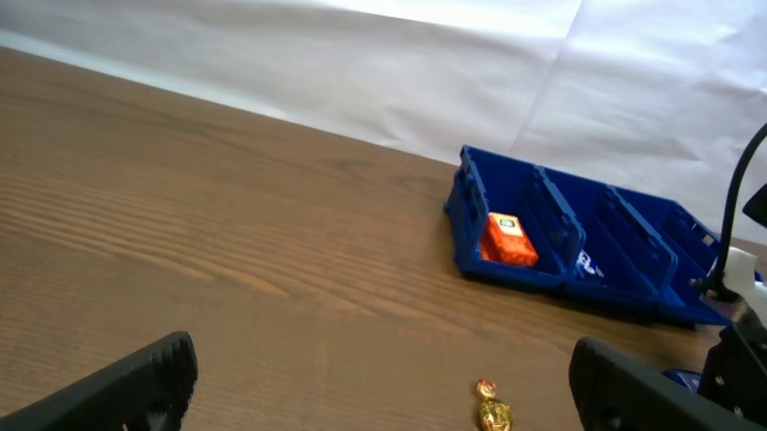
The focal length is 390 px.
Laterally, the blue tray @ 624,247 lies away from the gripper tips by 10.2 inches to the right.
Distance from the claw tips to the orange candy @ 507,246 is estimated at 12.5 inches.
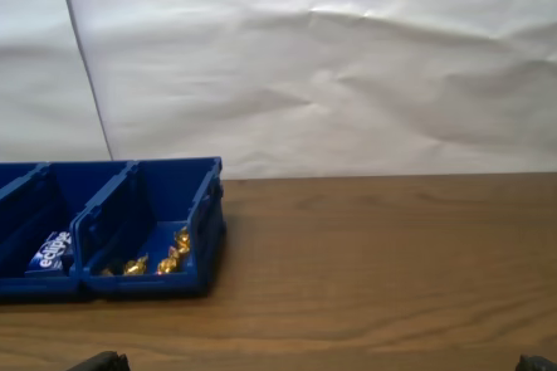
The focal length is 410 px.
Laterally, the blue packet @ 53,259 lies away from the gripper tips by 10.4 inches to the left.
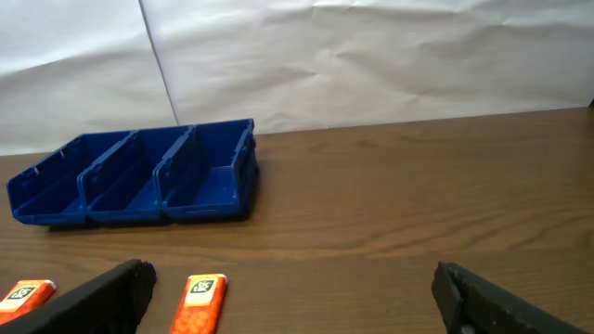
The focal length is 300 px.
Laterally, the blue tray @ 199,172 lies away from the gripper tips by 6.1 inches to the left.
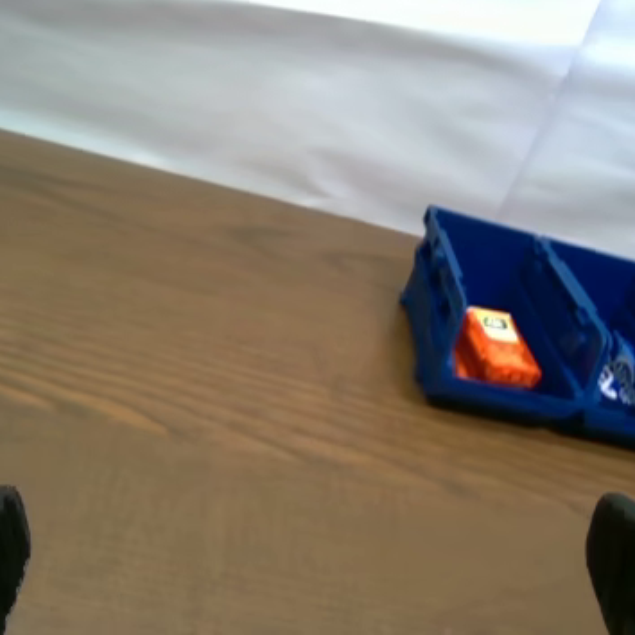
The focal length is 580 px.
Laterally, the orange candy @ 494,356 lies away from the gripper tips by 4.5 inches to the right.
